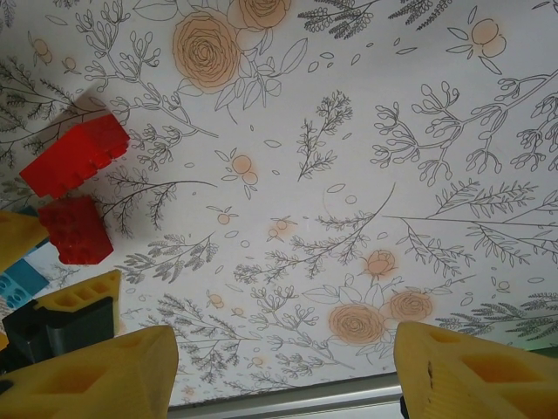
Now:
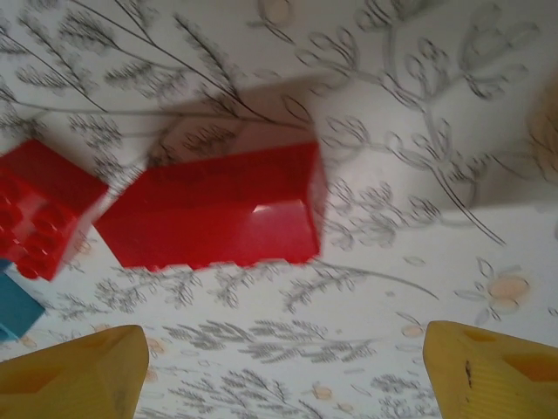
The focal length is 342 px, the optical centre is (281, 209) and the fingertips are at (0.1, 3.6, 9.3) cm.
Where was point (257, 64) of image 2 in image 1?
[74, 87]
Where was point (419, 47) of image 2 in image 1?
[121, 56]
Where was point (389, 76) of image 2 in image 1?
[118, 72]
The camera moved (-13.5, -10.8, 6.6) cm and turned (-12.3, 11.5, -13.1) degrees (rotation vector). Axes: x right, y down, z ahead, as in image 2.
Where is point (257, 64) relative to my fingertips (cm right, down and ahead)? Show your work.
Match in image 1: (74, 87)
Lens distortion: small
Without the rotation = (74, 87) rotated by (12.3, -11.5, 13.1) degrees = (-18, -105)
Shift in x = -18 − 257 = -275 px
Pixels from centre = -18 − 281 = -299 px
Depth = (focal length × move right − pixels from centre × move ahead) / shift = (342 × (-13.5) − (-299) × 6.6) / (-275) = (-4617 − (-1973.4)) / (-275) = -2643.6 / (-275) = 9.6 cm
Right of the camera = (x − centre x) × depth / focal length = (257 − 281) × 9.6 / 342 = -0.7 cm
Down from the camera = (y − centre y) × depth / focal length = (64 − 209) × 9.6 / 342 = -4.1 cm
Offset = (right, down, depth) − fingertips = (-0.7, -4.1, 9.6) − (0.1, 3.6, 9.3) = (-0.8, -7.7, 0.3) cm
Would the fingertips close on that exact spot? no
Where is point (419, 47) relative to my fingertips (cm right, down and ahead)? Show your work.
Match in image 1: (121, 56)
Lens distortion: small
Without the rotation = (121, 56) rotated by (12.3, -11.5, 13.1) degrees = (55, -125)
Shift in x = 55 − 419 = -364 px
Pixels from centre = 55 − 281 = -226 px
Depth = (focal length × move right − pixels from centre × move ahead) / shift = (342 × (-13.5) − (-226) × 6.6) / (-364) = (-4617 − (-1491.6)) / (-364) = -3125.4 / (-364) = 8.6 cm
Right of the camera = (x − centre x) × depth / focal length = (419 − 281) × 8.6 / 342 = 3.5 cm
Down from the camera = (y − centre y) × depth / focal length = (47 − 209) × 8.6 / 342 = -4.1 cm
Offset = (right, down, depth) − fingertips = (3.5, -4.1, 8.6) − (0.1, 3.6, 9.3) = (3.4, -7.7, -0.7) cm
Would the fingertips close on that exact spot? no
